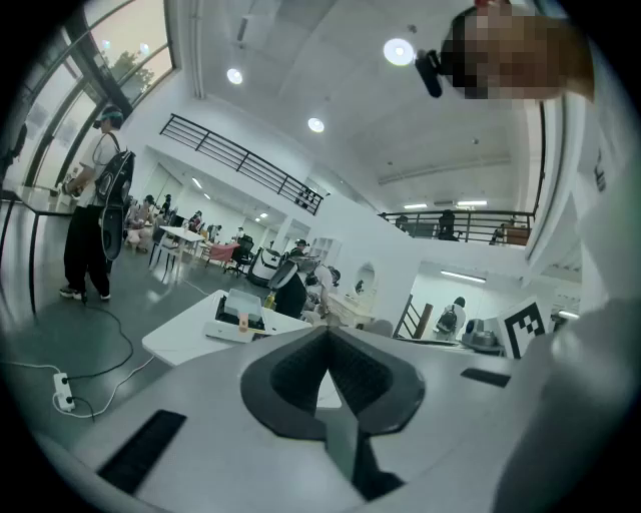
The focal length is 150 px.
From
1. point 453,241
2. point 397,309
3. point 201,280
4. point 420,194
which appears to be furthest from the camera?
point 420,194

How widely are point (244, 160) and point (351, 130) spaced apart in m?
3.305

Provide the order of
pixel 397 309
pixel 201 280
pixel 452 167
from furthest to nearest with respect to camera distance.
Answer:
pixel 452 167
pixel 201 280
pixel 397 309

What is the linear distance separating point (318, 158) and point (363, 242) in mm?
4043

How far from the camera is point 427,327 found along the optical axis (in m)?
3.044

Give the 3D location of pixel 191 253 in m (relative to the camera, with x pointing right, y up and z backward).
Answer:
(-3.391, 0.030, -3.202)

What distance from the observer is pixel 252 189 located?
403.8 centimetres

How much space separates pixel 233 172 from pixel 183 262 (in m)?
2.771

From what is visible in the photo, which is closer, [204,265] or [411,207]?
[204,265]

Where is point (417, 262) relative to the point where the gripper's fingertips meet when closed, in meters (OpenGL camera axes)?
(1.362, -0.047, -1.889)

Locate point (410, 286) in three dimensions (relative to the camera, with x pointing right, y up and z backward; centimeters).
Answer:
(123.9, -44.1, -196.2)

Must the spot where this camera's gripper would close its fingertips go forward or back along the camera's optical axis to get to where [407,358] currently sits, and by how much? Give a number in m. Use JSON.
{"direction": "back", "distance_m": 0.051}

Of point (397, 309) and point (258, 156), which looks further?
point (258, 156)

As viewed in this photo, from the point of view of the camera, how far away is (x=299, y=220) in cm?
488.6

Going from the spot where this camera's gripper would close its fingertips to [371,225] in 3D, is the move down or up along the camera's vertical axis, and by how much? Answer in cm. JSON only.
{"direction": "up", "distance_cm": 63.0}

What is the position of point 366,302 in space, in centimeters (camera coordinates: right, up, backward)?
(70.3, -76.8, -236.3)

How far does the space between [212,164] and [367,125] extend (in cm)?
452.5

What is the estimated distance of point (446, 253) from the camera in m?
2.961

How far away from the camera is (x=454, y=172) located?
3.595 metres

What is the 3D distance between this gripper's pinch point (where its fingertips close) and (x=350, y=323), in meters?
2.117

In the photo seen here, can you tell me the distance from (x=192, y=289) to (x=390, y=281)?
3.142 metres

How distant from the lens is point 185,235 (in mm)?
2009

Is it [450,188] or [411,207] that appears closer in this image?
[450,188]

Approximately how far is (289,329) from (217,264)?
4.025m

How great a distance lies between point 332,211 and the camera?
4117mm

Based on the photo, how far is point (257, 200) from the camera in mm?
4218

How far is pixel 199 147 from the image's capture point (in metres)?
3.018
